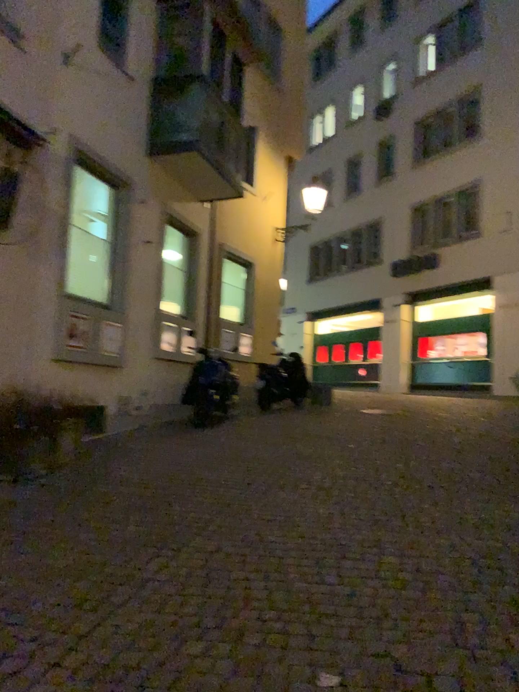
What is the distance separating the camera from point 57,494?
4449 mm

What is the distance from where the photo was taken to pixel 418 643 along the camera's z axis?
2.35m

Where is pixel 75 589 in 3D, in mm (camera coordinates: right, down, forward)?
(-918, 1260, 2893)

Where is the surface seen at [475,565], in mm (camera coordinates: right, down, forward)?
(1191, 1242, 3156)

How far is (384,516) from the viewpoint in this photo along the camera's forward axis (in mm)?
4047

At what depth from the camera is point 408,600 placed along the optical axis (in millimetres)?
2740

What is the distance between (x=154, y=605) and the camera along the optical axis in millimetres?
2740

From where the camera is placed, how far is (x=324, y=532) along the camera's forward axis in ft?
12.3

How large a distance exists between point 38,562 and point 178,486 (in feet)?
5.95

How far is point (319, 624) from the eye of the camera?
2.52 m

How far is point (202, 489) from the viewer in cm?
486

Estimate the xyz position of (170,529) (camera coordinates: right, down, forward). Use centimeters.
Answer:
(-59, 127, 382)

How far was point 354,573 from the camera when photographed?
3.07 m

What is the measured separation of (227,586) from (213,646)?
0.59 meters
